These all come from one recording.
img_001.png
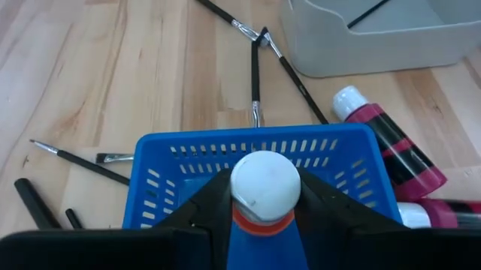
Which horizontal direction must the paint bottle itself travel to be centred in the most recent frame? left
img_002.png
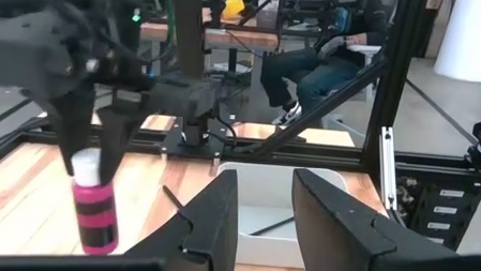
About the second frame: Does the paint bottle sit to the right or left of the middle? left
